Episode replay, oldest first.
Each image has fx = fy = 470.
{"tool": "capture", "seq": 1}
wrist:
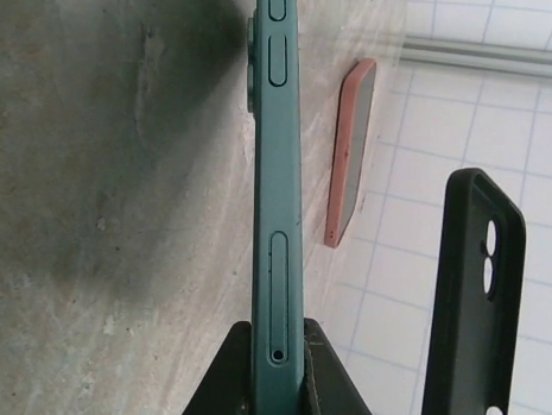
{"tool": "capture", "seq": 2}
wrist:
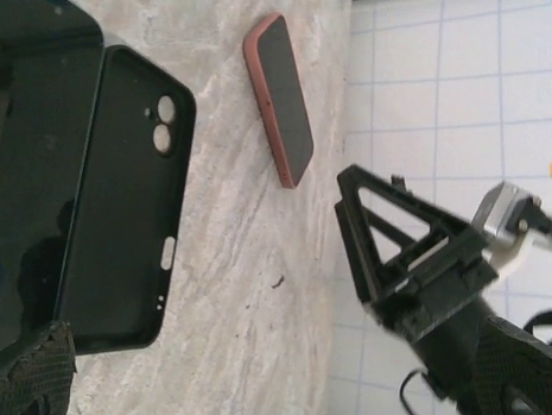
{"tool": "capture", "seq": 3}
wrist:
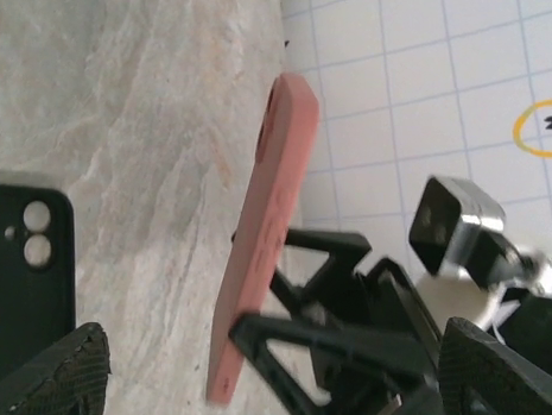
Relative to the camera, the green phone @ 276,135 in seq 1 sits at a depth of 0.08 m.
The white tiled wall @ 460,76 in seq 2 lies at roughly 0.65 m from the camera.
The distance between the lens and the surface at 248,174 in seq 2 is 0.37 m.
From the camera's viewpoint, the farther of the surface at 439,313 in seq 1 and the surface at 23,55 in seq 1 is the surface at 439,313 in seq 1.
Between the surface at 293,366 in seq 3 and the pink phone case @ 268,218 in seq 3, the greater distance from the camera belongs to the surface at 293,366 in seq 3.
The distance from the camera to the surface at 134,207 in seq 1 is 0.12 m.
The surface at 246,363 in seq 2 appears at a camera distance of 0.38 m.
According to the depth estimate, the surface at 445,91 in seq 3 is 0.58 m from the camera.
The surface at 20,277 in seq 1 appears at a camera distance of 0.09 m.
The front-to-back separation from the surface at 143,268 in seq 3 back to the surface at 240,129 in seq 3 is 0.14 m.
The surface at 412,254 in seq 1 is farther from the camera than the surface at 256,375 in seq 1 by 0.56 m.
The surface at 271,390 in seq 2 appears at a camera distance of 0.42 m.
